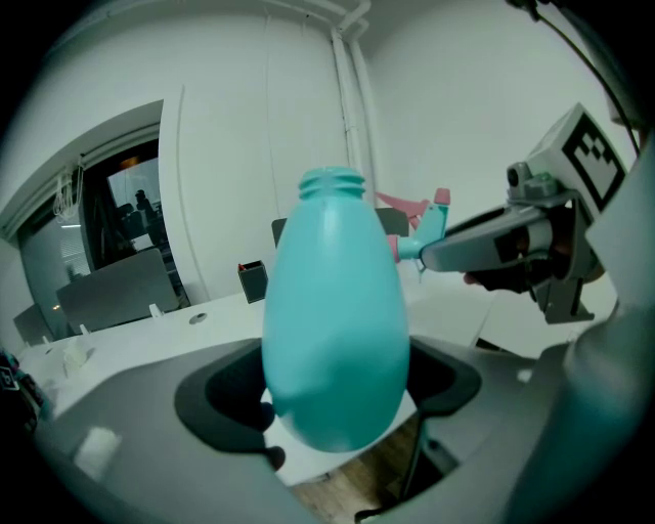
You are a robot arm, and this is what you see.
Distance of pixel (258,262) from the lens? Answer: 52.7cm
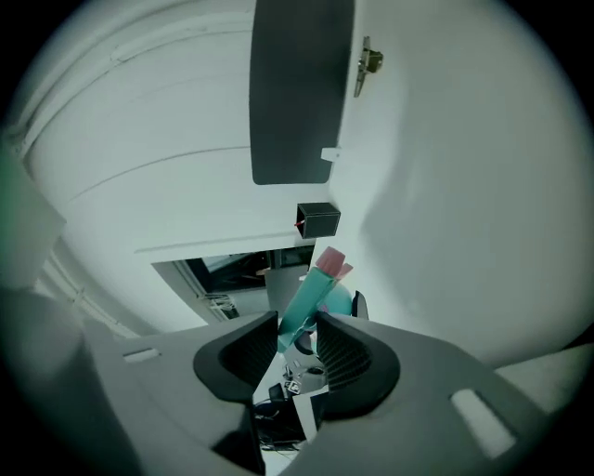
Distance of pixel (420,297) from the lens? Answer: 19.0cm
